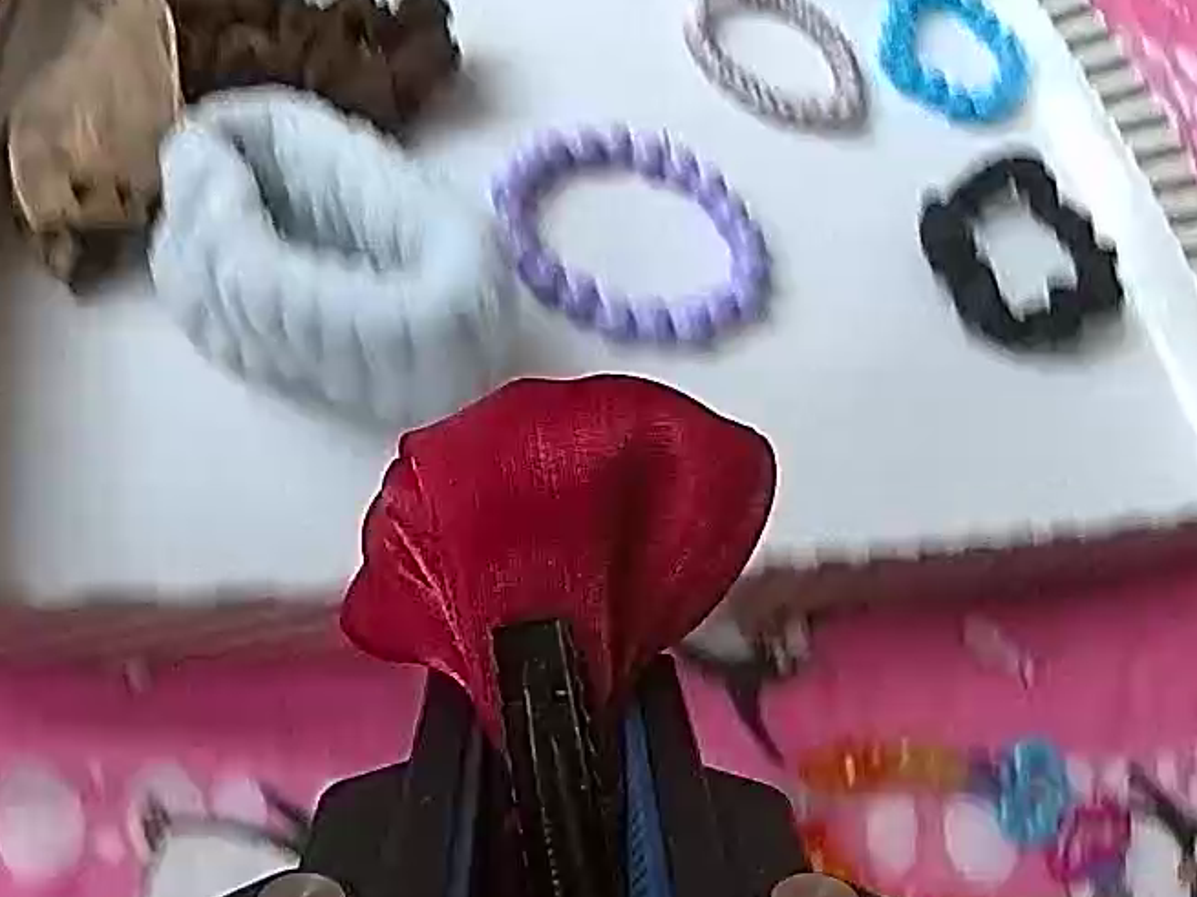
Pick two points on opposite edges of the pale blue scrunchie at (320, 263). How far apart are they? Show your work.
Actual span ≈ 8.1 cm
Opposite edges: (160, 172), (508, 362)
Apparent span = √((508 - 160)² + (362 - 172)²) = 396 px
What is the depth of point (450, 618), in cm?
10.7
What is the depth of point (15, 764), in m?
0.193
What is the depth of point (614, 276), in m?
0.275
